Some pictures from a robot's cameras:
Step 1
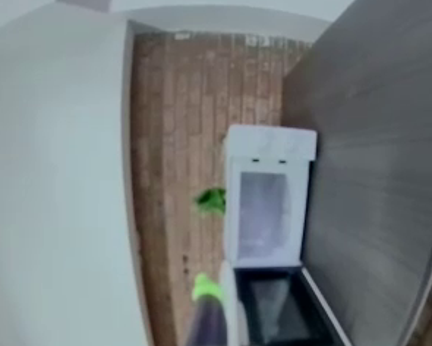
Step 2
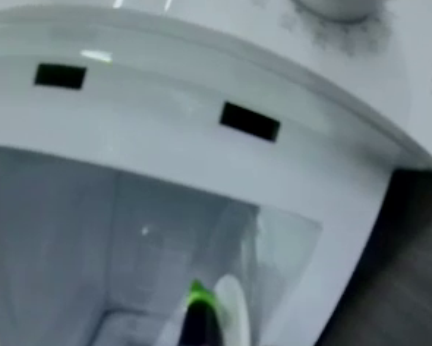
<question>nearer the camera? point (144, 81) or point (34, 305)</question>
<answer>Point (144, 81)</answer>
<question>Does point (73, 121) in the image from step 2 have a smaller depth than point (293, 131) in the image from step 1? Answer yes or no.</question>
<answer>Yes</answer>
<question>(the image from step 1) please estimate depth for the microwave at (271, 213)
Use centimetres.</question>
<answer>86.2 cm</answer>
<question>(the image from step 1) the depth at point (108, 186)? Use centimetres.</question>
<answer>87.5 cm</answer>
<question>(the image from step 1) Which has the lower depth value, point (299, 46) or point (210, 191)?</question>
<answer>Point (210, 191)</answer>
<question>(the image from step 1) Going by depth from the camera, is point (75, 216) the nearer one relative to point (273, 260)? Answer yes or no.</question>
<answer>No</answer>
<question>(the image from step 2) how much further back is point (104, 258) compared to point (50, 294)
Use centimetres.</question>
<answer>11.8 cm</answer>
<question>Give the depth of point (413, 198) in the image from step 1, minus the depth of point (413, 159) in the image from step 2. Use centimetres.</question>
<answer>17.9 cm</answer>
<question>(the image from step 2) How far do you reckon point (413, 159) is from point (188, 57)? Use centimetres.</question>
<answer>9.8 cm</answer>
